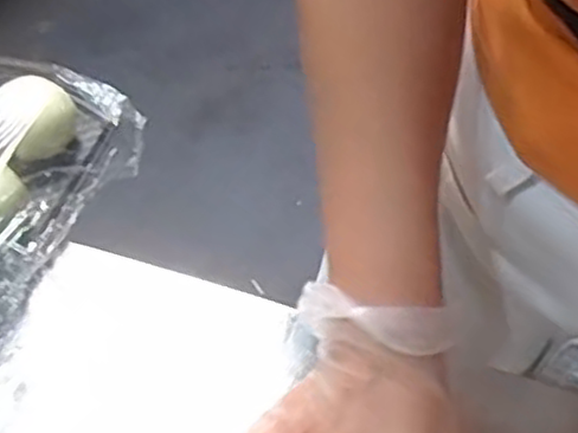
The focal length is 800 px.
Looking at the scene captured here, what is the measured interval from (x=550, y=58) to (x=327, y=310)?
14.1 cm

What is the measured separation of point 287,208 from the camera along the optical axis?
1654mm

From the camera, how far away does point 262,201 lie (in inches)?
64.36

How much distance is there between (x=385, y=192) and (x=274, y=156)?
135.8 centimetres

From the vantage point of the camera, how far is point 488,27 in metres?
0.393

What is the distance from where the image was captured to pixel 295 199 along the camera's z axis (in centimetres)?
165.5

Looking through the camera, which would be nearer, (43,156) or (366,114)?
(366,114)

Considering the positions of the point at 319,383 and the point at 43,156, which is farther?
the point at 43,156

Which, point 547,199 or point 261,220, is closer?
point 547,199

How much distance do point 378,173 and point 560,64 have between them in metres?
0.087

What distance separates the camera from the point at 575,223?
1.230ft

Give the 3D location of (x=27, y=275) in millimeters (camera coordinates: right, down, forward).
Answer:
(-142, 31, 424)

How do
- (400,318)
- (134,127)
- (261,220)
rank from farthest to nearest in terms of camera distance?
(261,220) > (134,127) > (400,318)

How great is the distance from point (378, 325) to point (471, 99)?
14.3cm

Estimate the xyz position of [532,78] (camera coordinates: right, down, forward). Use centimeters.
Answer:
(10.4, -5.8, 36.6)

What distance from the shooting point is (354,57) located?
34.8cm

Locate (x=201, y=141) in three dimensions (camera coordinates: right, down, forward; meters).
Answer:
(-0.194, -0.165, 1.784)

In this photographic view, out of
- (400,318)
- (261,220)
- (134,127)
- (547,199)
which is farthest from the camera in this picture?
(261,220)

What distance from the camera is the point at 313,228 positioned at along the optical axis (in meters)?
1.605

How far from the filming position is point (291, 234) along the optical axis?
1.583m

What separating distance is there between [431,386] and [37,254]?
0.224 m

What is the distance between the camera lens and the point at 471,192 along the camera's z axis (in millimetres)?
429

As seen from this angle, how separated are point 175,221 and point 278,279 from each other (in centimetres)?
22.6
